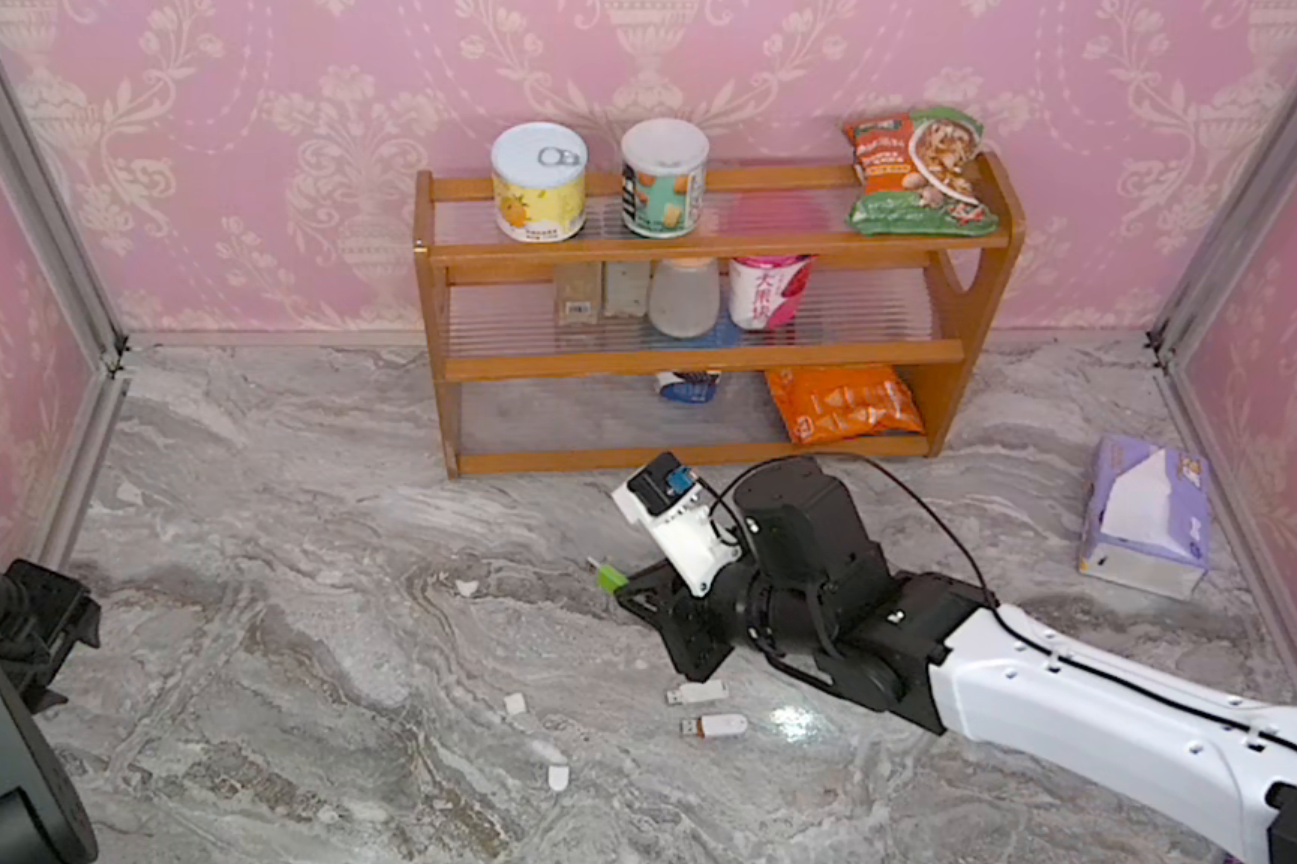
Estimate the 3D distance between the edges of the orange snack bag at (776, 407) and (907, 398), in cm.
13.1
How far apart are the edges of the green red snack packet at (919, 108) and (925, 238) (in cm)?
12.0
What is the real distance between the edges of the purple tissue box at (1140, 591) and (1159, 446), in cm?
13.6
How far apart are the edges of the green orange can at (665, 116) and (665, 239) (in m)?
0.10
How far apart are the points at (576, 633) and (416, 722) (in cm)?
16.0
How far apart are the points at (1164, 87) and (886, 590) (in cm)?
64.6
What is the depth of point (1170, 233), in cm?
115.8
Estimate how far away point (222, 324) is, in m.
1.26
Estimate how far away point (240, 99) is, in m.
1.03
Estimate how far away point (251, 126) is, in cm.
105.9
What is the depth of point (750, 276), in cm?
96.9
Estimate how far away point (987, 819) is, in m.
0.89
